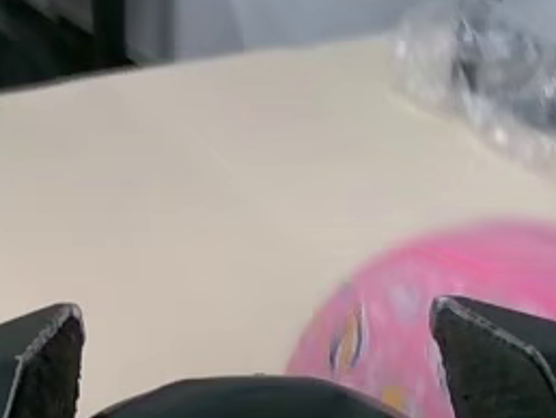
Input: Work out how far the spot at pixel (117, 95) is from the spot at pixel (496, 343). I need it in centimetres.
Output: 74.9 centimetres
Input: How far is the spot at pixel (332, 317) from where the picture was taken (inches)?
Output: 12.1 inches
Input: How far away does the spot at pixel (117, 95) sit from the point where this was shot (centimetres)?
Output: 80.2 centimetres
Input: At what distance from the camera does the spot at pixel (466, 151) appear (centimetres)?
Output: 73.9 centimetres
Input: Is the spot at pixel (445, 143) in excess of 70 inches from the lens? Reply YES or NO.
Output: NO
